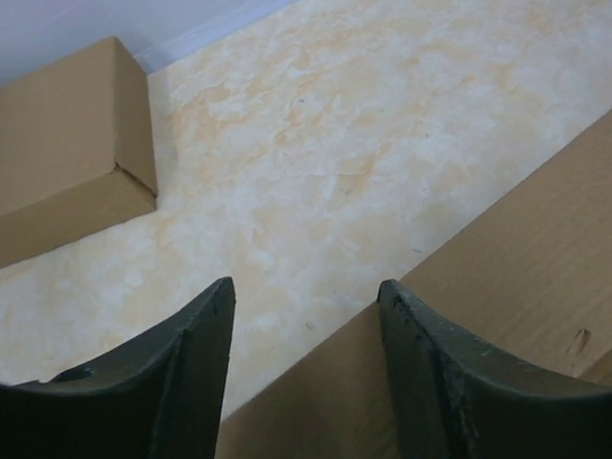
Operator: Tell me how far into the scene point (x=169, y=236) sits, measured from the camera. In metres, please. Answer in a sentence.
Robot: The estimated depth of point (x=169, y=236) from the camera is 0.426 metres.
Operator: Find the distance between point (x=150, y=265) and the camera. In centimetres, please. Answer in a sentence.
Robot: The camera is separated from point (x=150, y=265) by 41.9 centimetres.
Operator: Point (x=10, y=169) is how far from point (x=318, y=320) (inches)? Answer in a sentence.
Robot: The real-world distance between point (x=318, y=320) and point (x=10, y=169) is approximately 13.4 inches.
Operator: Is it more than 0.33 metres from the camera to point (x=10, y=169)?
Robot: Yep.
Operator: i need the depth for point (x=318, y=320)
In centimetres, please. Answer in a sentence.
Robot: Point (x=318, y=320) is at a depth of 35.3 centimetres.
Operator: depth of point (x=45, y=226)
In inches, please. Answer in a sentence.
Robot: In this image, the depth of point (x=45, y=226) is roughly 17.0 inches.
